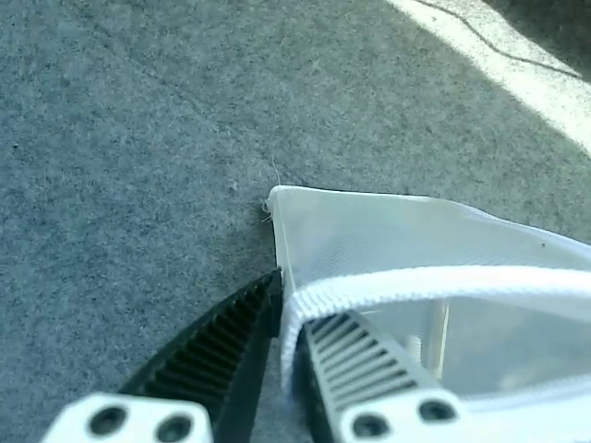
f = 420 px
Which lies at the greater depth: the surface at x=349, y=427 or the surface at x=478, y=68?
The surface at x=478, y=68

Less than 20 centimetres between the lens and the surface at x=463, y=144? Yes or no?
No

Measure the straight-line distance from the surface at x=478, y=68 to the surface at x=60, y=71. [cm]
31.7 centimetres

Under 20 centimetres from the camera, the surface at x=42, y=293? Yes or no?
No

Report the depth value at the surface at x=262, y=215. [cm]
30.2 centimetres

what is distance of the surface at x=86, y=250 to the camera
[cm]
29.6 centimetres

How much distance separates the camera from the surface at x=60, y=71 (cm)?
31.4 centimetres

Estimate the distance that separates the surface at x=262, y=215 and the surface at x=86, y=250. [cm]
12.7 centimetres

